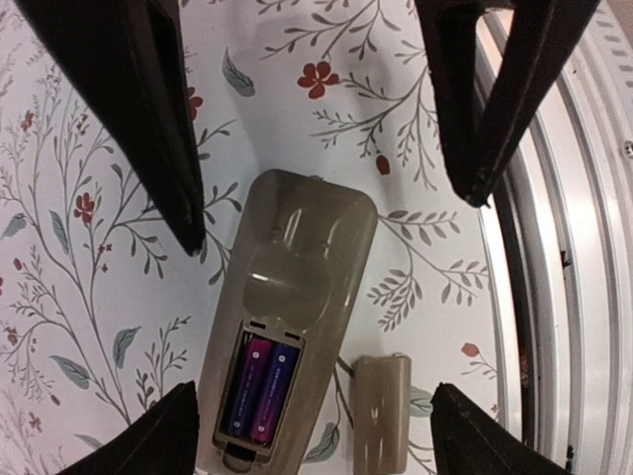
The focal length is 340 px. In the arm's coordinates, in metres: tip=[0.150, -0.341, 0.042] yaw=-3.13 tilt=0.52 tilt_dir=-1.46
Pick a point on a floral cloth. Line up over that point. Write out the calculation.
Floral cloth: at (307, 86)
Going straight down, the gripper lands at: (317, 383)
Error right in the image ≈ -0.005 m
Error up in the image ≈ 0.120 m
Image right, in the arm's axes = (cos(yaw), sin(yaw)) = (cos(-3.13), sin(-3.13)) = (-1.000, -0.012)
Image up, in the arm's axes = (-sin(yaw), cos(yaw)) = (0.012, -1.000)
Move = error right · image right + error up · image up = -0.005 · (-1.000, -0.012) + 0.120 · (0.012, -1.000) = (0.006, -0.120) m
Goal = tip + move = (0.150, -0.341) + (0.006, -0.120) = (0.156, -0.461) m
Distance to move = √(0.006² + (-0.120)²) = 0.120 m
Lined up before the move (within 0.02 m)? 0.120 ≥ 0.02, so no
